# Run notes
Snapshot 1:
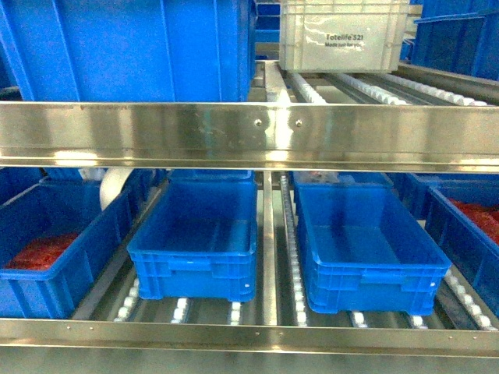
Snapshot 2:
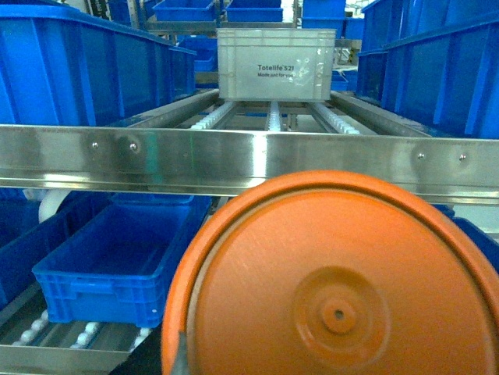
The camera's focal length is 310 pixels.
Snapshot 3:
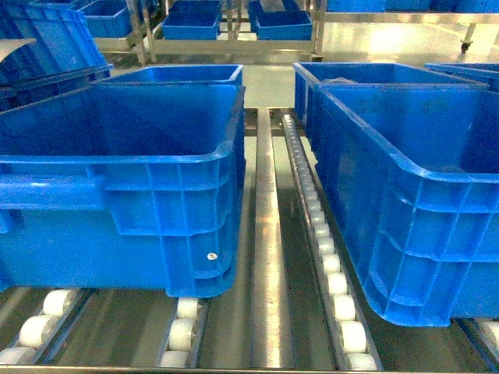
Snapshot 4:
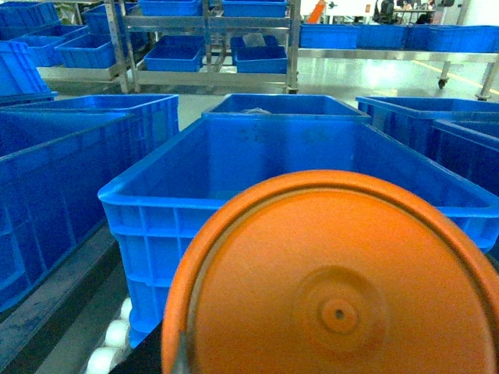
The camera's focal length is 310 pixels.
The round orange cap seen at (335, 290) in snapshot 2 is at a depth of 10.5 cm.
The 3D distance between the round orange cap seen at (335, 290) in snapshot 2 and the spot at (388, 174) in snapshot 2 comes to 39.2 cm.
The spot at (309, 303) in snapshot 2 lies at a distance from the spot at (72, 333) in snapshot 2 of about 93.5 cm.
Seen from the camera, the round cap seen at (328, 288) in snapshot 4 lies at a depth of 10.3 cm.
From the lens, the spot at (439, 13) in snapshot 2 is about 79.1 cm away.
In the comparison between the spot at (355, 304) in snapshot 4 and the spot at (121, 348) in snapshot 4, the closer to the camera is the spot at (355, 304) in snapshot 4.
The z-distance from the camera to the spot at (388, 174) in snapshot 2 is 45.5 cm.
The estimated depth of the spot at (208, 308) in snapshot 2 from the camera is 10.8 cm.
